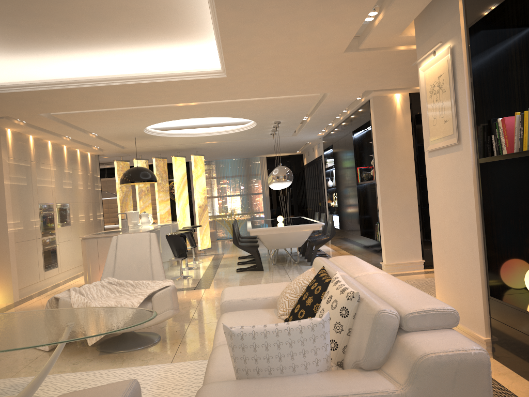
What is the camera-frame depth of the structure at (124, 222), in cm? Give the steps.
Opposite edges: (122, 212), (126, 233)
Physical span parallel to the image plane: about 35.4 cm
Span in pixels = sqrt((126 - 122)^2 + (233 - 212)^2) = 21 px
Focal length: about 460 px
Depth = focal length * physical span / span in pixels = 460 * 35.4 / 21 = 775.4 cm
